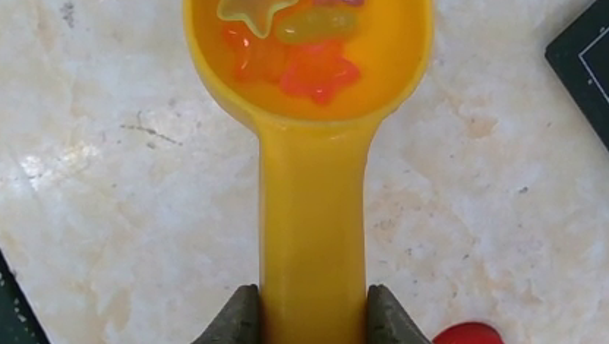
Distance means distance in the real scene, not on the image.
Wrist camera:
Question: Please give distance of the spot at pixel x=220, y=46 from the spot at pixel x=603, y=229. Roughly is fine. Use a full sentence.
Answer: distance from the spot at pixel x=220, y=46 to the spot at pixel x=603, y=229 is roughly 37 cm

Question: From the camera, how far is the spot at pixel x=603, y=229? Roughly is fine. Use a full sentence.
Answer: Measured from the camera, the spot at pixel x=603, y=229 is 43 cm away.

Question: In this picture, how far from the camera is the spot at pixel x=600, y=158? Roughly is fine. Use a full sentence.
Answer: The spot at pixel x=600, y=158 is at a depth of 40 cm.

